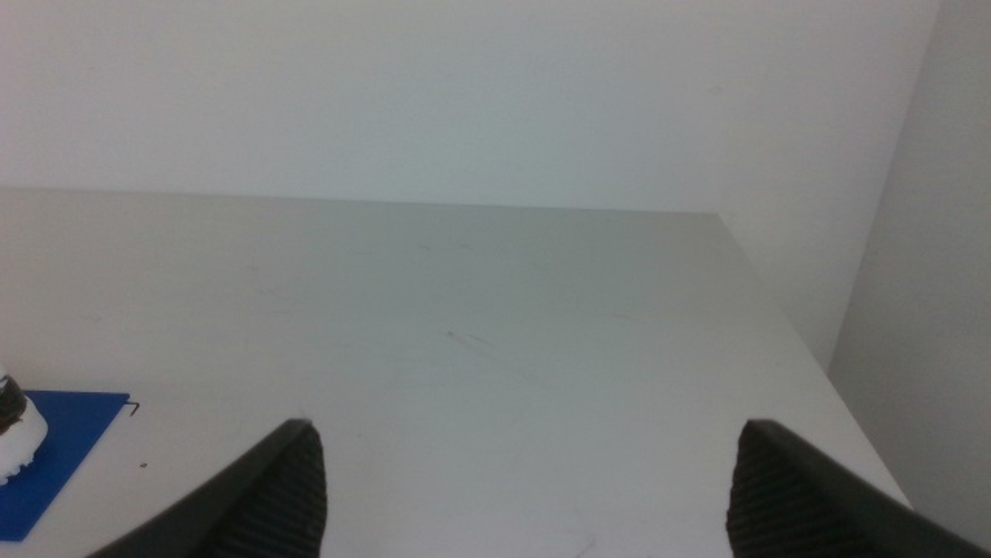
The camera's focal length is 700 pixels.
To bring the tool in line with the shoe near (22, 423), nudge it left.
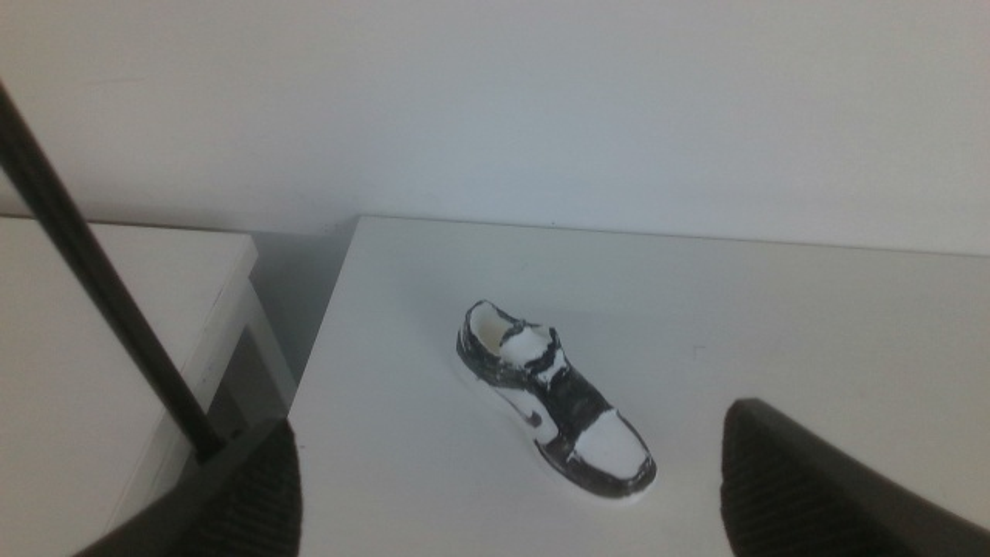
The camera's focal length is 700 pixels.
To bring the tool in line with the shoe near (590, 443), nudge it right.
